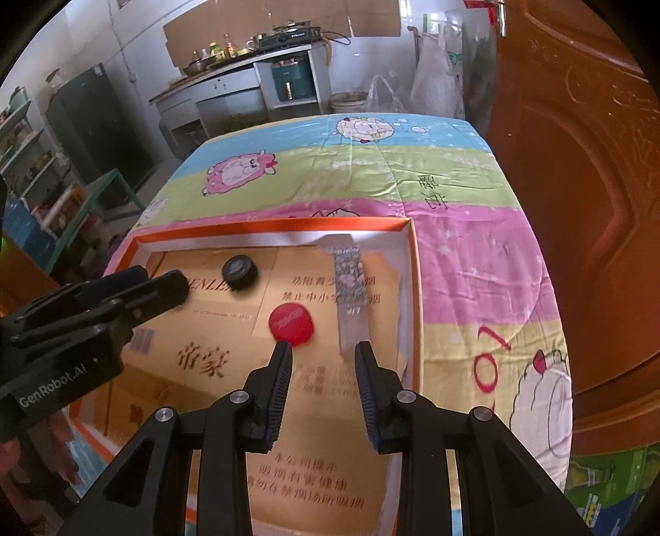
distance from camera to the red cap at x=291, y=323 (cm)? It's roughly 16.5 cm from the lens.
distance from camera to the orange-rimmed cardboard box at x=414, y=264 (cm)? It's roughly 15.8 cm from the lens.
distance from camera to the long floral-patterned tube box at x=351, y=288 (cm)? It's roughly 16.5 cm from the lens.
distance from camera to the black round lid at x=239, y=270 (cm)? It's roughly 20.1 cm from the lens.
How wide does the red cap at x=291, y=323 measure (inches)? It's about 1.2 in across.
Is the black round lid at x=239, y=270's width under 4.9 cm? Yes
